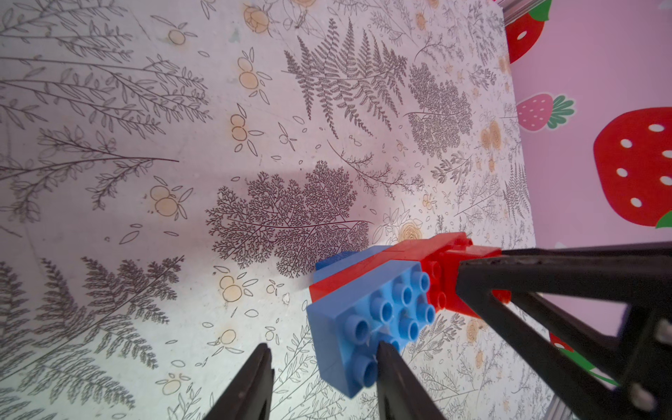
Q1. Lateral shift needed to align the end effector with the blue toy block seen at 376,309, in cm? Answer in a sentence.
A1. I need to move sideways to line up with the blue toy block seen at 376,309, and the move is 1.8 centimetres to the right.

